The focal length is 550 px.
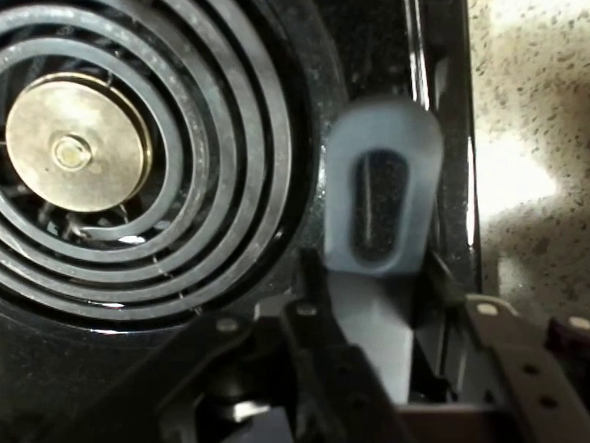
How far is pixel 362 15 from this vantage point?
0.717 ft

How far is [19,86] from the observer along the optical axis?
0.761ft

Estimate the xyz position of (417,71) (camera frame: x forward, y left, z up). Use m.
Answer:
(0.225, -0.049, 0.060)

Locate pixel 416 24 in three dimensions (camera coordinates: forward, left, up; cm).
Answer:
(21.6, -4.7, 7.6)

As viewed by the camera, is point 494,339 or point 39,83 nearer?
point 494,339

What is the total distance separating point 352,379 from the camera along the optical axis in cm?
9.5

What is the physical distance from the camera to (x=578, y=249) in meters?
0.328

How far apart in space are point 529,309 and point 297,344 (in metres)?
0.279

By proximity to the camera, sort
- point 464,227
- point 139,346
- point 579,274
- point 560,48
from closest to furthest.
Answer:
point 464,227, point 560,48, point 139,346, point 579,274

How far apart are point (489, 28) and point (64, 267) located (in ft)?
0.783

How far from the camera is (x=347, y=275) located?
0.525 ft

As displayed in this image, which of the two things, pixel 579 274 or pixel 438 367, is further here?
pixel 579 274

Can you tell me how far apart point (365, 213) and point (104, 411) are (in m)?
0.090

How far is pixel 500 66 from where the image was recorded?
0.919 feet

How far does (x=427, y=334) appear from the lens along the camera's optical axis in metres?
0.155

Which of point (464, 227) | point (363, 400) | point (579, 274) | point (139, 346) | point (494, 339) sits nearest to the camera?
point (363, 400)

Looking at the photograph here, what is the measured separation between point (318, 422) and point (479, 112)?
24.0 cm

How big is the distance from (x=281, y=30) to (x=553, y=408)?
0.176 meters

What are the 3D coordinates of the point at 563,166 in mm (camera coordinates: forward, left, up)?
(304, -145, 29)

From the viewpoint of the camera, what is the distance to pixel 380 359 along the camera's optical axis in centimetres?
16.5

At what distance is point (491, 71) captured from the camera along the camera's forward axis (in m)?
0.281

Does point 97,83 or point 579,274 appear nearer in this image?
point 97,83

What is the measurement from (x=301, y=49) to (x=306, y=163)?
0.049 metres
